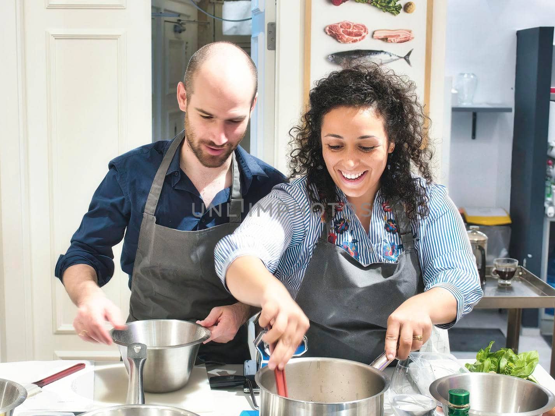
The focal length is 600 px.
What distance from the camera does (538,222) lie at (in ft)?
13.1

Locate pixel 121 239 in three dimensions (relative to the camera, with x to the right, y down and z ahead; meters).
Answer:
(-0.45, 0.09, 1.74)

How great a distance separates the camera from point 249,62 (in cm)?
168

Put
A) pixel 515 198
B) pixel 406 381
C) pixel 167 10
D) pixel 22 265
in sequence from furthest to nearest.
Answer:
pixel 515 198, pixel 167 10, pixel 22 265, pixel 406 381

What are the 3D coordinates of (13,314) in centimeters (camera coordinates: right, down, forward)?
(-121, 49, 275)

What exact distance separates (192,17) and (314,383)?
2.61m

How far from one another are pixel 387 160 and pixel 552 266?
10.2 ft

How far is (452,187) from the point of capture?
4.32 meters

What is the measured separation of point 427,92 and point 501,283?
978mm

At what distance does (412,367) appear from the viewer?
3.60 feet

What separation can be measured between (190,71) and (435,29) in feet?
5.03

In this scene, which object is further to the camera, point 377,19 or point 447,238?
point 377,19

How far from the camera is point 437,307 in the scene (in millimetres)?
1324

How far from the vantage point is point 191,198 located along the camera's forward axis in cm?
169

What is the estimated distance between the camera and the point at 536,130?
3.94 m

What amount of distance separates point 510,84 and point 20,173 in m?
3.27

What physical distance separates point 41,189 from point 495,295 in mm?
2106

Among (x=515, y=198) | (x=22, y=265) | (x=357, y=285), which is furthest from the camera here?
(x=515, y=198)

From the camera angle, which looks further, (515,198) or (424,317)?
(515,198)

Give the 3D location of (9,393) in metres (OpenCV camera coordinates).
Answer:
(-0.46, 0.32, 1.03)

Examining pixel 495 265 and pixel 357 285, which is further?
pixel 495 265

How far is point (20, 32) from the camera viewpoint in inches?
103

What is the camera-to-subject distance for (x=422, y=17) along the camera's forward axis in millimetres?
2735
